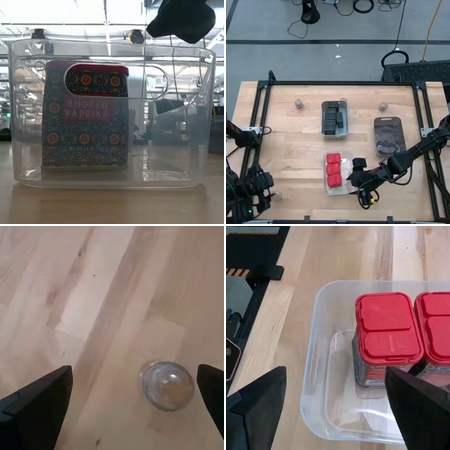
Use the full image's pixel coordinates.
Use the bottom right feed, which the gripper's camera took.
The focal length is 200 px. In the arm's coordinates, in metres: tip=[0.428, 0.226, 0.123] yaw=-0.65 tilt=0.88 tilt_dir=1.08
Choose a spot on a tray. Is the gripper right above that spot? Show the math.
Tray: at (322, 382)
Going straight down, the gripper lands at: (348, 411)
Error right in the picture ≈ -0.028 m
Error up in the picture ≈ 0.034 m
Picture right, in the arm's axes = (cos(yaw), sin(yaw)) = (cos(-0.65), sin(-0.65)) = (0.796, -0.605)
Picture up, in the arm's axes = (-sin(yaw), cos(yaw)) = (0.605, 0.796)
Move = error right × picture right + error up × picture up = -0.028 × (0.796, -0.605) + 0.034 × (0.605, 0.796) = (-0.002, 0.044) m
Target = tip + move = (0.428, 0.226) + (-0.002, 0.044) = (0.426, 0.270) m
Length of the move = √((-0.002)² + 0.044²) = 0.044 m
Lined up (within 0.02 m)? 0.044 ≥ 0.02, so no
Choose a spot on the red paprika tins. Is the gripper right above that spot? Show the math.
Red paprika tins: at (390, 328)
Going straight down, the gripper lands at: (348, 411)
Error right in the picture ≈ 0.040 m
Error up in the picture ≈ 0.047 m
Picture right, in the arm's axes = (cos(yaw), sin(yaw)) = (cos(-0.65), sin(-0.65)) = (0.796, -0.605)
Picture up, in the arm's axes = (-sin(yaw), cos(yaw)) = (0.605, 0.796)
Move = error right × picture right + error up × picture up = 0.040 × (0.796, -0.605) + 0.047 × (0.605, 0.796) = (0.060, 0.013) m
Target = tip + move = (0.428, 0.226) + (0.060, 0.013) = (0.488, 0.239) m
Length of the move = √(0.060² + 0.013²) = 0.061 m
Lined up (within 0.02 m)? 0.061 ≥ 0.02, so no
